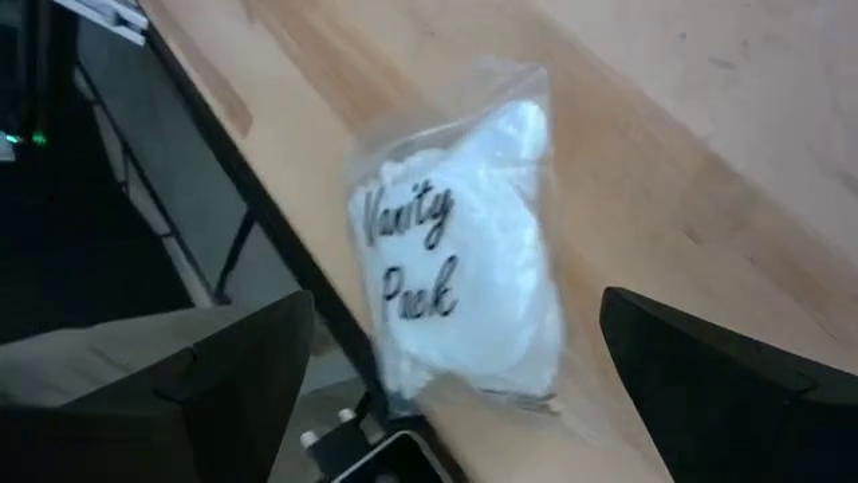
How far back from the lens is the lone white packet at pixel [463, 295]? In centimetres, please.
=> 12.3 centimeters.
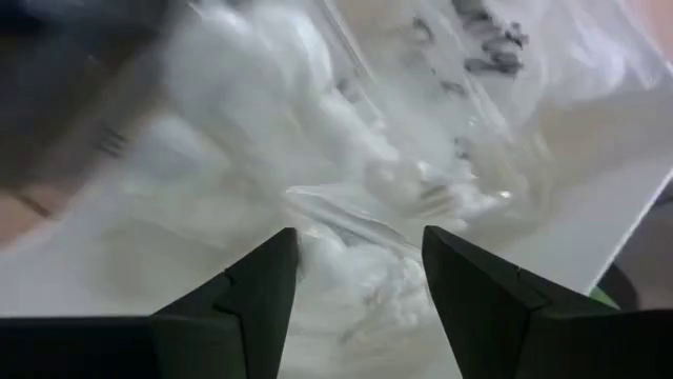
How far back from the lens is the crinkly packet at pixel [362, 215]? In centimetres, please.
=> 13.0 centimeters.
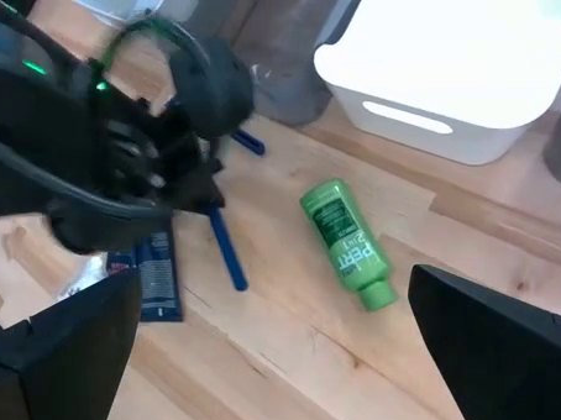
How far back from the lens is the loose bright green bottle at pixel [345, 242]? In centimetres, please.
=> 28.6 centimeters.
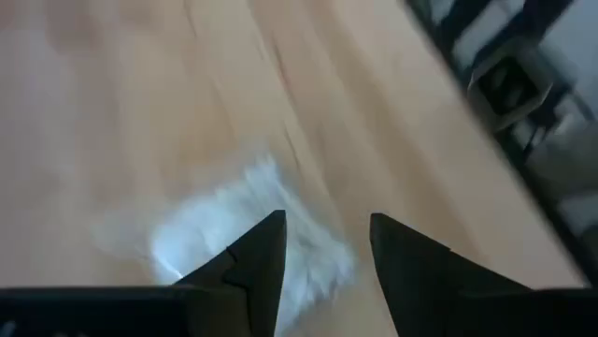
How far back from the lens is the packet at pixel [213, 227]? In centimetres, please.
=> 16.0 centimeters.
